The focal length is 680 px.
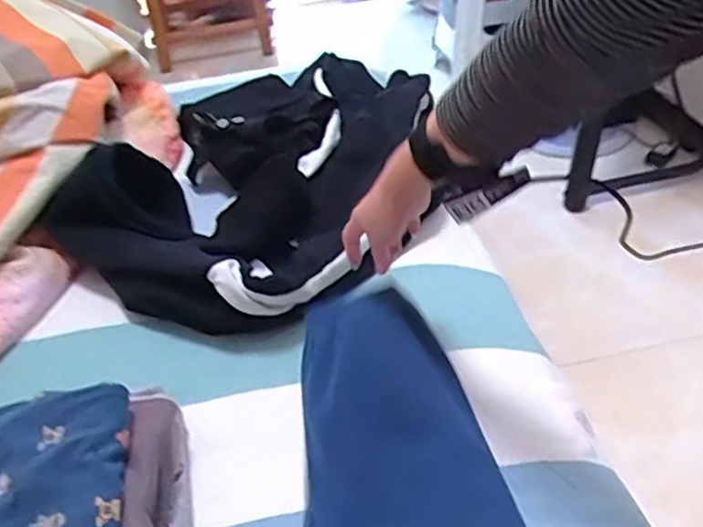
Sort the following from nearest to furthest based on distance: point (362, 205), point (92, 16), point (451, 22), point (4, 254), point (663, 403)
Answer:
point (362, 205) < point (4, 254) < point (92, 16) < point (663, 403) < point (451, 22)

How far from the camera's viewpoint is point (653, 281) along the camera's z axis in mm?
1573

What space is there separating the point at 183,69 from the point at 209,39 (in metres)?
0.243

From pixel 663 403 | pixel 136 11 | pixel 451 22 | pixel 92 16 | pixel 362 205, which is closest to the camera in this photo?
pixel 362 205

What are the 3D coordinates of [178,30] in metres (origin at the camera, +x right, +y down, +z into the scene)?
(-0.685, -0.919, 2.650)

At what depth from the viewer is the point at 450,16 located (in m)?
2.247

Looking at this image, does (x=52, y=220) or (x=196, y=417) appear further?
(x=52, y=220)

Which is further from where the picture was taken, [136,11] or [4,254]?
[136,11]

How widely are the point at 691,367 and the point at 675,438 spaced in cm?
19.7

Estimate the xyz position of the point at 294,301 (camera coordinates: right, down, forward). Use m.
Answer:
(-0.067, 0.045, 0.793)

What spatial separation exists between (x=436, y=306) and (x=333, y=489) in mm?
261

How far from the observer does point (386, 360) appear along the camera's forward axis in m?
0.667

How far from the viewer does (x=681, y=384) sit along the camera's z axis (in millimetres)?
1363

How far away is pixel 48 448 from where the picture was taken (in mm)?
565

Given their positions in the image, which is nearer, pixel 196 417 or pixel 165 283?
pixel 196 417

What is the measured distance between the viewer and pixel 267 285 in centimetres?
76.8

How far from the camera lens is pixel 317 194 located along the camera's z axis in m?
0.924

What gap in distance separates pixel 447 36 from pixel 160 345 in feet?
6.151

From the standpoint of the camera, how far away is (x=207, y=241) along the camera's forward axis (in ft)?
2.865

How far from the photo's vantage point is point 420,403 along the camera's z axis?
641 mm

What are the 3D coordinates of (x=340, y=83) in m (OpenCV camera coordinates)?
(-0.018, -0.306, 1.148)

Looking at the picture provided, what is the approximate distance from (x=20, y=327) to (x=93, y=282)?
3.99 inches

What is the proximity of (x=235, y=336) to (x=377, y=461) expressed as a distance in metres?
0.281
